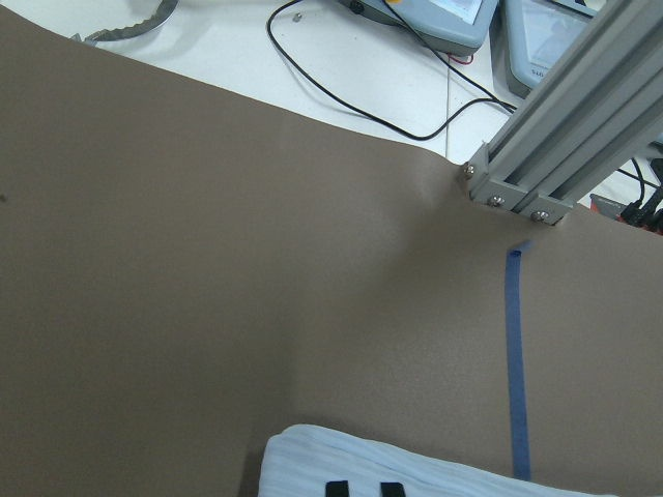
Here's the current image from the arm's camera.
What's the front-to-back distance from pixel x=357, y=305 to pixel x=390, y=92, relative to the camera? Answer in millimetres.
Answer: roughly 260 millimetres
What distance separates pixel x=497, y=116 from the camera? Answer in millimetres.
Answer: roughly 549 millimetres
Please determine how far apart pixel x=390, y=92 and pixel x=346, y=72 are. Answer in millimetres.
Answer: roughly 51 millimetres
